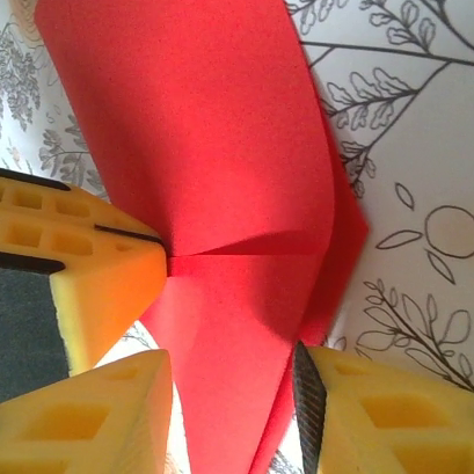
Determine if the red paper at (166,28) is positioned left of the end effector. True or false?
True.
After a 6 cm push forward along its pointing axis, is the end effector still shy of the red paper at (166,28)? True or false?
False.
